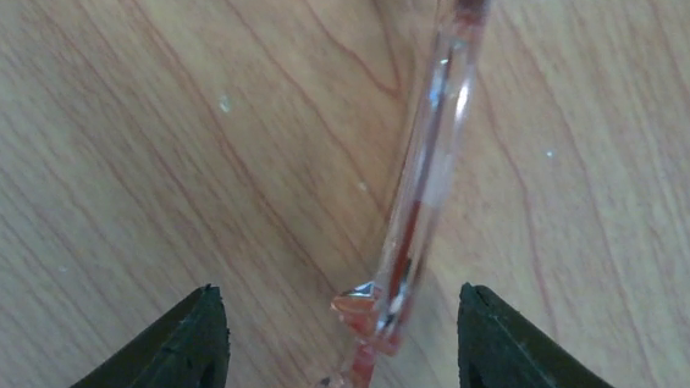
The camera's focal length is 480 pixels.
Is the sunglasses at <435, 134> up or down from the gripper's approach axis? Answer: The gripper should go up.
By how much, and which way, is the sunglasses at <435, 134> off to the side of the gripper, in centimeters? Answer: Looks like 2.0 cm to the right.
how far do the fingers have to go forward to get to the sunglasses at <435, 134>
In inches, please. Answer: Around 0.8 in forward.
